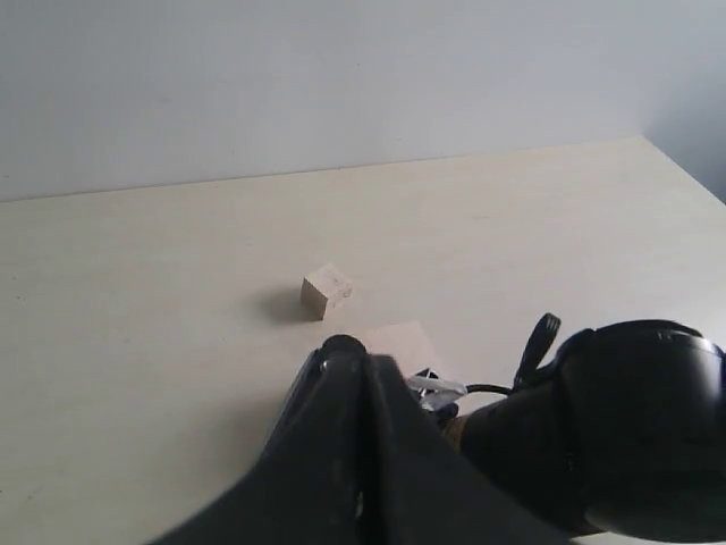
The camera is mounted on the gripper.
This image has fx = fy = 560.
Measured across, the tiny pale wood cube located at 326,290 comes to 5 centimetres.
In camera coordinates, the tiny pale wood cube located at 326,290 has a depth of 60 centimetres.
